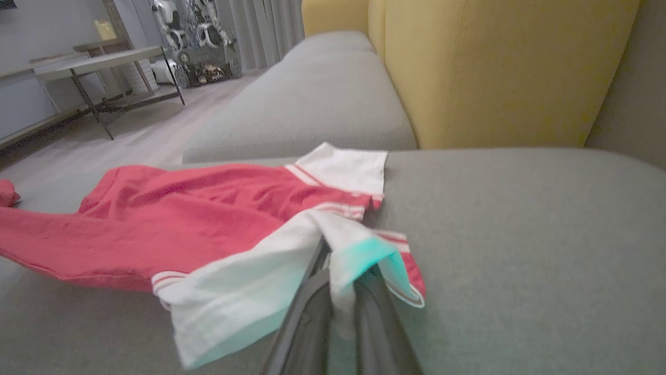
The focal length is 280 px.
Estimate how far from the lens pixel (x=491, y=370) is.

About 156 mm

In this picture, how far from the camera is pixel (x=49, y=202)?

About 416 mm

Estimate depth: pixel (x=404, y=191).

About 320 mm

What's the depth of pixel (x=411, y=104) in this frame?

About 713 mm

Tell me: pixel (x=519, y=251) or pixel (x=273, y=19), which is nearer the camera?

Pixel (x=519, y=251)

